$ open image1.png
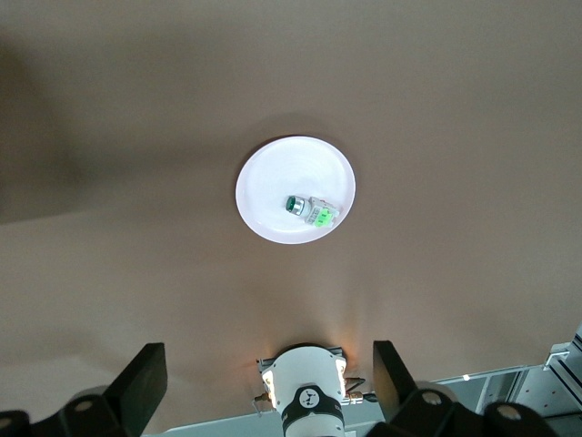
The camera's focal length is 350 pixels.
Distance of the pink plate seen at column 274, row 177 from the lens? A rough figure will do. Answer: Approximately 54 centimetres
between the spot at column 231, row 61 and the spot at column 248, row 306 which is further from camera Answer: The spot at column 248, row 306
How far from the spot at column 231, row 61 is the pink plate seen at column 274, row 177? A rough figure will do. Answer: Approximately 17 centimetres
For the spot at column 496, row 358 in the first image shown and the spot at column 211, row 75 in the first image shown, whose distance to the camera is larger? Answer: The spot at column 496, row 358 in the first image shown
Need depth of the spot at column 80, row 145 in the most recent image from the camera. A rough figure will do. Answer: Approximately 48 centimetres
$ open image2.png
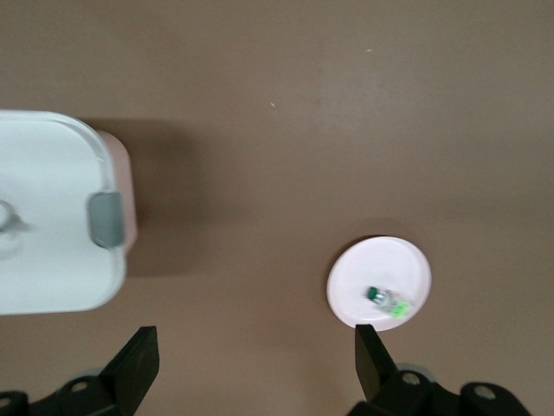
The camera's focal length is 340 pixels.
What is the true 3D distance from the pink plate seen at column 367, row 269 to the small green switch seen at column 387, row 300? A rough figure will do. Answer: Approximately 7 centimetres
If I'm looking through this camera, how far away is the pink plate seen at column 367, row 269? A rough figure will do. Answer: Approximately 60 centimetres
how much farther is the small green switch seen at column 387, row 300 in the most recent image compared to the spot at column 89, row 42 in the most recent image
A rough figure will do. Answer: Approximately 12 centimetres
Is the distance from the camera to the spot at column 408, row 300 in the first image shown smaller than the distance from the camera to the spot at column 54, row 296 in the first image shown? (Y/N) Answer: N
